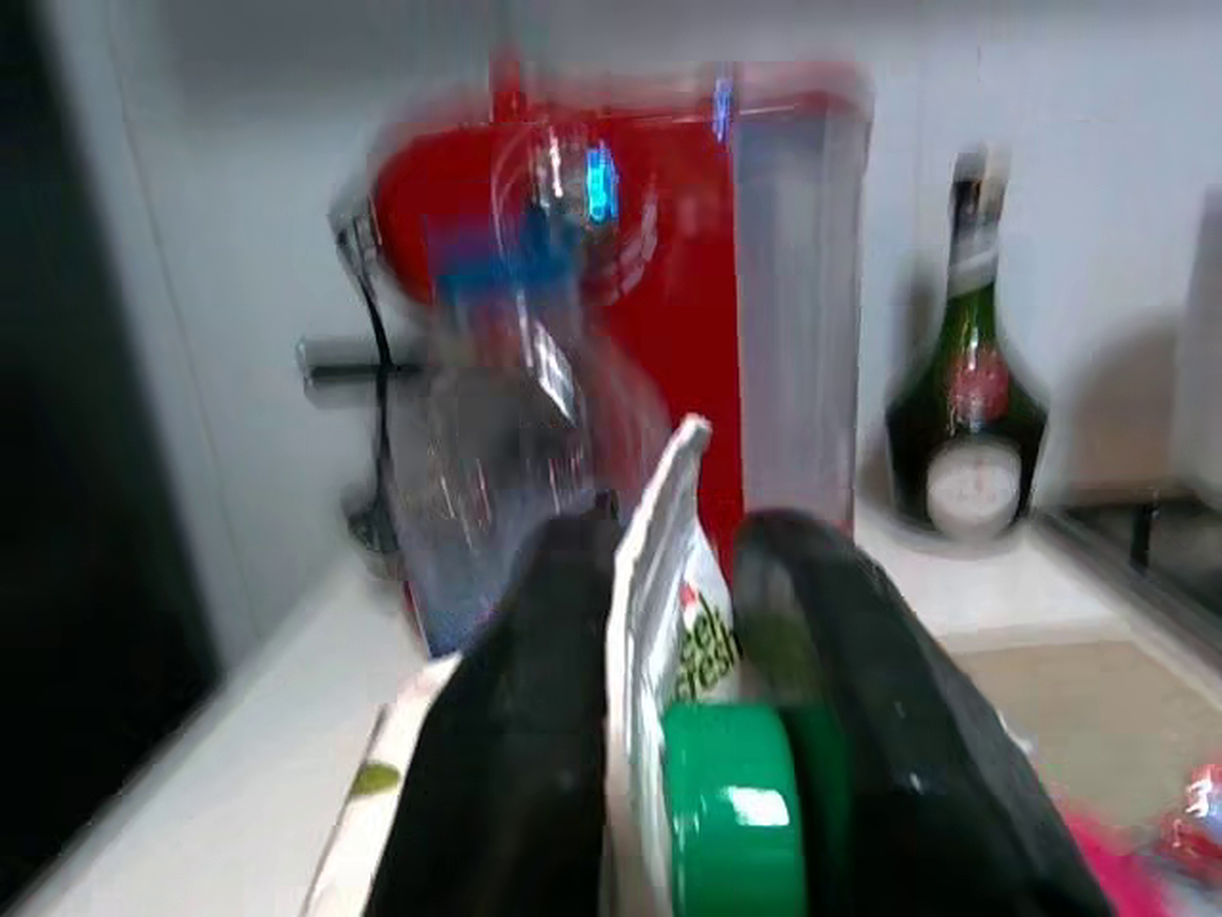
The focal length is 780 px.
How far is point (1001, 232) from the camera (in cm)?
52.4
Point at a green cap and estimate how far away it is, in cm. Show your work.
Pixel: (728, 768)
Endpoints: (668, 814), (796, 806)
Size in the image = √((796 - 668)² + (814 - 806)²) = 128 px
Physical size ≈ 1.1 cm
Depth = focal length · physical size / size in the image = 780 · 1.1 / 128 = 6.7 cm
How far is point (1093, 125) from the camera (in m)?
0.509
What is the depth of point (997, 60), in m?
0.501
